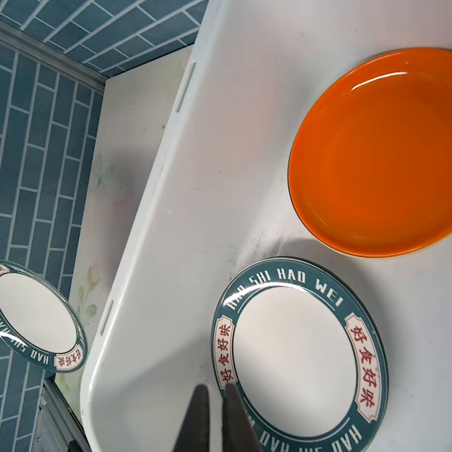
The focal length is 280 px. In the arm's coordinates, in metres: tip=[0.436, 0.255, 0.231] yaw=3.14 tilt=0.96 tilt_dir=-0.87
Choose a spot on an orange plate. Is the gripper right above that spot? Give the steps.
Orange plate: pixel (398, 152)
Spot straight below the gripper: (366, 339)
Gap right in the picture ≈ 0.041 m
Gap up in the picture ≈ 0.138 m
Picture right, in the arm's axes = (cos(yaw), sin(yaw)) = (cos(3.14), sin(3.14)) = (-1.000, 0.002)
Picture up, in the arm's axes = (-sin(yaw), cos(yaw)) = (-0.002, -1.000)
Move = gap right · picture right + gap up · picture up = 0.041 · (-1.000, 0.002) + 0.138 · (-0.002, -1.000) = (-0.041, -0.138) m
New position = tip + move = (0.436, 0.255) + (-0.041, -0.138) = (0.395, 0.117) m
Distance to move = √((-0.041)² + (-0.138)²) = 0.144 m
Lined up (within 0.02 m)? 0.144 ≥ 0.02, so no
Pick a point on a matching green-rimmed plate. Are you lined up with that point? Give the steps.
Matching green-rimmed plate: pixel (297, 366)
Spot straight below the gripper: (366, 339)
Gap right in the picture ≈ -0.071 m
Gap up in the picture ≈ -0.031 m
Picture right, in the arm's axes = (cos(yaw), sin(yaw)) = (cos(3.14), sin(3.14)) = (-1.000, 0.002)
Picture up, in the arm's axes = (-sin(yaw), cos(yaw)) = (-0.002, -1.000)
Move = gap right · picture right + gap up · picture up = -0.071 · (-1.000, 0.002) + (-0.031) · (-0.002, -1.000) = (0.071, 0.031) m
New position = tip + move = (0.436, 0.255) + (0.071, 0.031) = (0.507, 0.286) m
Distance to move = √(0.071² + 0.031²) = 0.077 m
Lined up (within 0.02 m)? 0.077 ≥ 0.02, so no
